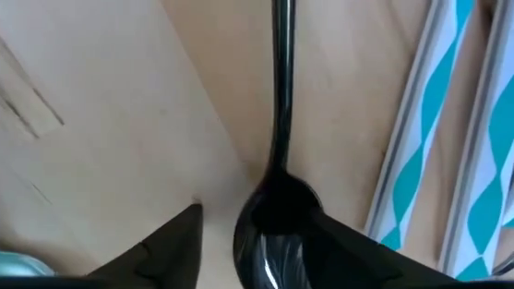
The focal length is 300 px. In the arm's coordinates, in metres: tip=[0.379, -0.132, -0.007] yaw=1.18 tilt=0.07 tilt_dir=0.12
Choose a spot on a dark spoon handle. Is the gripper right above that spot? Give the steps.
Dark spoon handle: pixel (280, 123)
Spot straight below the gripper: (252, 218)
Gap right in the picture ≈ 0.006 m
Gap up in the picture ≈ 0.038 m
Picture right, in the arm's axes = (cos(yaw), sin(yaw)) = (cos(1.18), sin(1.18)) = (0.381, 0.925)
Picture up, in the arm's axes = (-sin(yaw), cos(yaw)) = (-0.925, 0.381)
Move = gap right × picture right + gap up × picture up = 0.006 × (0.381, 0.925) + 0.038 × (-0.925, 0.381) = (-0.033, 0.020) m
Target = tip + move = (0.379, -0.132) + (-0.033, 0.020) = (0.346, -0.112) m
Distance to move = √((-0.033)² + 0.020²) = 0.039 m
Lined up (within 0.02 m)? 0.039 ≥ 0.02, so no
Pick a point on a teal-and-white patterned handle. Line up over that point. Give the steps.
Teal-and-white patterned handle: pixel (426, 89)
Spot straight below the gripper: (252, 218)
Gap right in the picture ≈ 0.046 m
Gap up in the picture ≈ 0.048 m
Picture right, in the arm's axes = (cos(yaw), sin(yaw)) = (cos(1.18), sin(1.18)) = (0.381, 0.925)
Picture up, in the arm's axes = (-sin(yaw), cos(yaw)) = (-0.925, 0.381)
Move = gap right × picture right + gap up × picture up = 0.046 × (0.381, 0.925) + 0.048 × (-0.925, 0.381) = (-0.027, 0.061) m
Target = tip + move = (0.379, -0.132) + (-0.027, 0.061) = (0.352, -0.071) m
Distance to move = √((-0.027)² + 0.061²) = 0.067 m
Lined up already (within 0.02 m)? 0.067 ≥ 0.02, so no
